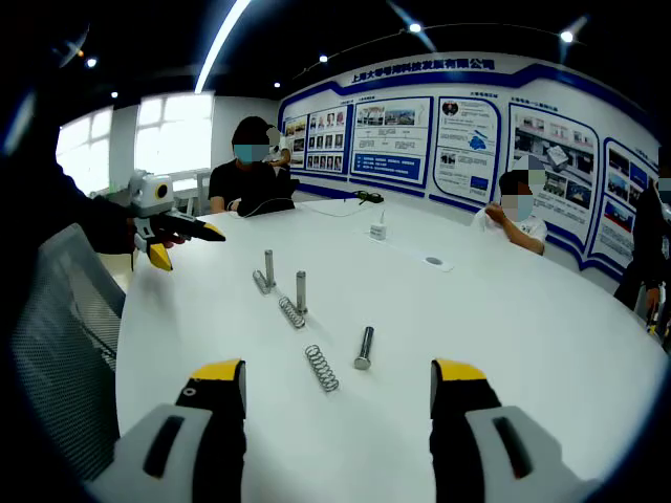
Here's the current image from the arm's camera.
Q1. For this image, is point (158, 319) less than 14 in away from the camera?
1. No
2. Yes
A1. 2

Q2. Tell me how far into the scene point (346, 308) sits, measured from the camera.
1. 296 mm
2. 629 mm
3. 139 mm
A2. 1

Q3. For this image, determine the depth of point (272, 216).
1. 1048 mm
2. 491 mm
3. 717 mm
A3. 3

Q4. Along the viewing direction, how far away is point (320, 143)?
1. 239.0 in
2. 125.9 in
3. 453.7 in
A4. 2

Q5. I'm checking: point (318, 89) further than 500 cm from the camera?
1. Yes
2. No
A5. 2

